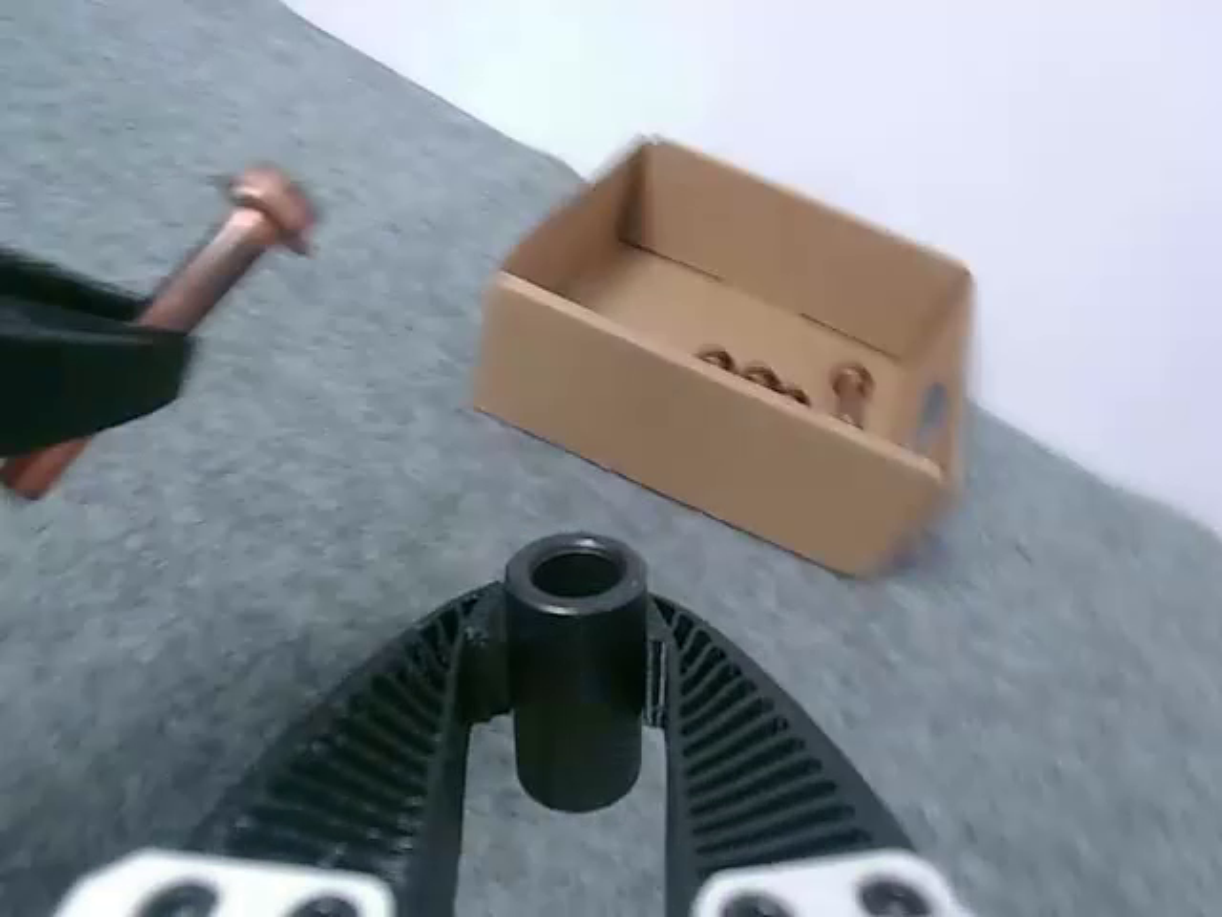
The span of the matt black sleeve at pixel <577, 669> from edge to edge is 2.0cm.
The overall length of the matt black sleeve at pixel <577, 669> works out to 4.3cm.
The range from the camera to the matt black sleeve at pixel <577, 669> is 11.7cm.
